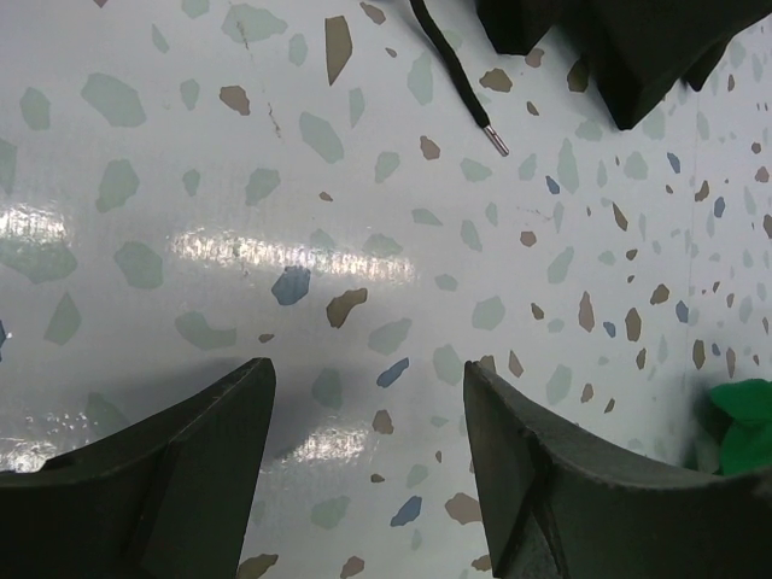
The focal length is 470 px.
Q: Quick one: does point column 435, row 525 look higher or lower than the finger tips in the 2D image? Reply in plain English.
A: Point column 435, row 525 is lower in the 2D image.
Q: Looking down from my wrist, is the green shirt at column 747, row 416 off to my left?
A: no
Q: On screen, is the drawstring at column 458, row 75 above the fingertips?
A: Yes.
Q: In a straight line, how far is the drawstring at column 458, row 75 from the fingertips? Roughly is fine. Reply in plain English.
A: From the fingertips, the distance to the drawstring at column 458, row 75 comes to 132 millimeters.
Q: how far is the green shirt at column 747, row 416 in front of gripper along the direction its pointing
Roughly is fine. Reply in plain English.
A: Only counting the approach direction, the green shirt at column 747, row 416 is forward of the fingertip plane by 44 millimeters.
